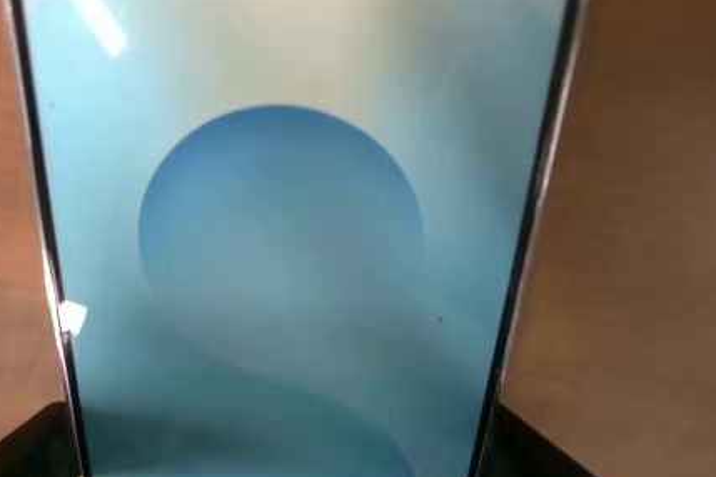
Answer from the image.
Quick one: in the hand's frame, is the phone up or down from the tool line, and how far?
A. 6 cm down
B. 6 cm up
B.

The phone — depth?
A. 7 cm
B. 3 cm
A.

